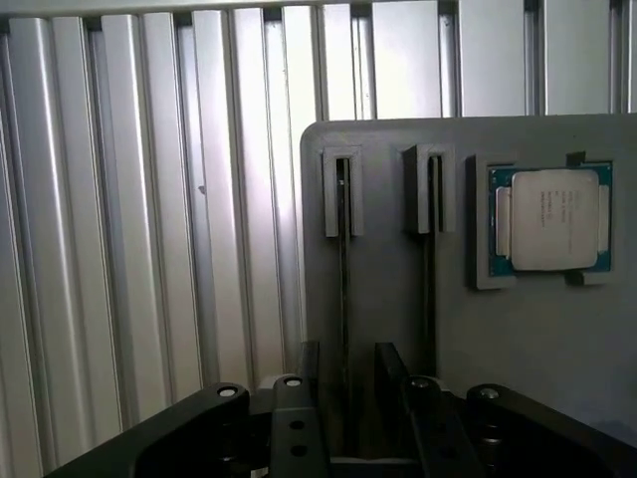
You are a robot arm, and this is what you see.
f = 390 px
The Euclidean distance from the ram @ (342, 258) to the gray holder @ (518, 349) measures 93 mm.
The Euclidean distance from point (297, 159) to point (548, 99) measures 121 mm.
The Euclidean distance from the processor @ (553, 219) to point (299, 425) measures 137 mm.
The Euclidean distance from point (601, 29) to point (140, 85) measures 215 mm.
